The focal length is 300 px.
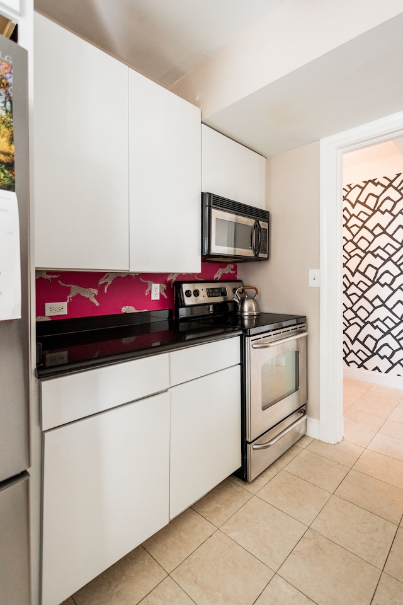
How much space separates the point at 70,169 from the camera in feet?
4.16

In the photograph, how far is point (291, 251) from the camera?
92.7 inches

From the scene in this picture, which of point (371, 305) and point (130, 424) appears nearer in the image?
point (130, 424)

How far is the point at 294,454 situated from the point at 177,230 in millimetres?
1703

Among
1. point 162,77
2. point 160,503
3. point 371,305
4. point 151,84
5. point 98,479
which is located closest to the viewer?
point 98,479

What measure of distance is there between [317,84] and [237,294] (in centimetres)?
140

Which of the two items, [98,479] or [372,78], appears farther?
[372,78]

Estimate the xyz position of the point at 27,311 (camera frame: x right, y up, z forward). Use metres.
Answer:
(-0.44, -0.02, 0.76)

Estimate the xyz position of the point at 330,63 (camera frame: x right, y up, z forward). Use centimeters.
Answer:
(60, 110, 138)

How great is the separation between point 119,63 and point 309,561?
240cm

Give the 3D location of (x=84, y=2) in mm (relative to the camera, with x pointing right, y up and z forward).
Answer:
(-566, 1445, 1437)

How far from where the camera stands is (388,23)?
3.82ft

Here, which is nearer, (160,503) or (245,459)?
(160,503)

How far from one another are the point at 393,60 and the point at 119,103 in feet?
4.19

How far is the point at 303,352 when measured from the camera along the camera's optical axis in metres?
2.23

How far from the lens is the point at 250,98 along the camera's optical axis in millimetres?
1645

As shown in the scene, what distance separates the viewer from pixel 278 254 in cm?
244

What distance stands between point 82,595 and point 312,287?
2.10 meters

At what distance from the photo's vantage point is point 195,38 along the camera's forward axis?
1655 millimetres

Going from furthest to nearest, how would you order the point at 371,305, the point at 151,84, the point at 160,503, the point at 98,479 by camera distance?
the point at 371,305 > the point at 151,84 > the point at 160,503 > the point at 98,479

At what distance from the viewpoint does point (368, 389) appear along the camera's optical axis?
3271 millimetres

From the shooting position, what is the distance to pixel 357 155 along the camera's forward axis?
3225 mm

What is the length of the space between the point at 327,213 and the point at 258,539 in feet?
6.56
